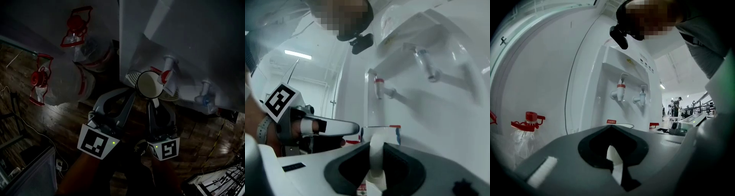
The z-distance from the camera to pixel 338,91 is 74 cm.
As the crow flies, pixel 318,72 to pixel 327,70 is 56 cm.
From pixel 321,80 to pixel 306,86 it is 94 cm.
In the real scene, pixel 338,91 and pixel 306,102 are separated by 418 cm, point to point.
